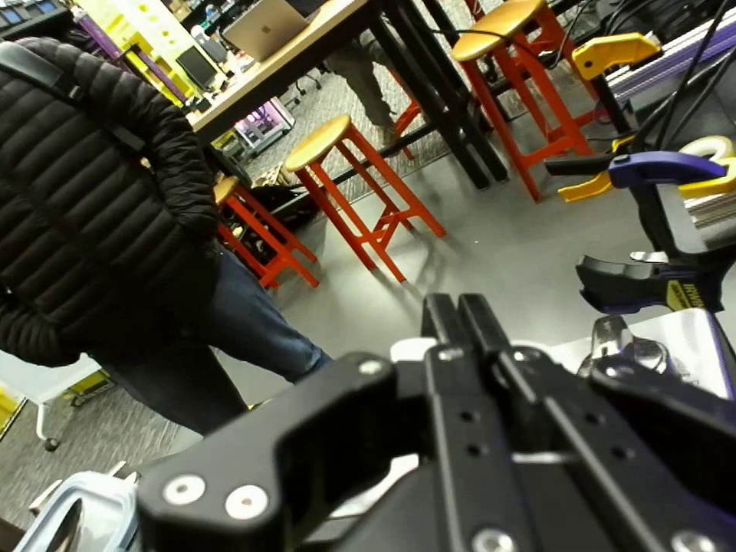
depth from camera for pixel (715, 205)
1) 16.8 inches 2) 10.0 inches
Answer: 1)
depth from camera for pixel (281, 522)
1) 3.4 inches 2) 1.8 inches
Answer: 1)
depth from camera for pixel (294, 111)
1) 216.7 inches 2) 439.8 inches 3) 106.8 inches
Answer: 1)
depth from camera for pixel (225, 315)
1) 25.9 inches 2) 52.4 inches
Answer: 2)
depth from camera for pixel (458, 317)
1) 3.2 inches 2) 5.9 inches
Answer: 2)
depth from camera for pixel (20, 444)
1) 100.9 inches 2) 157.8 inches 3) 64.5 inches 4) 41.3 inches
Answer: 2)
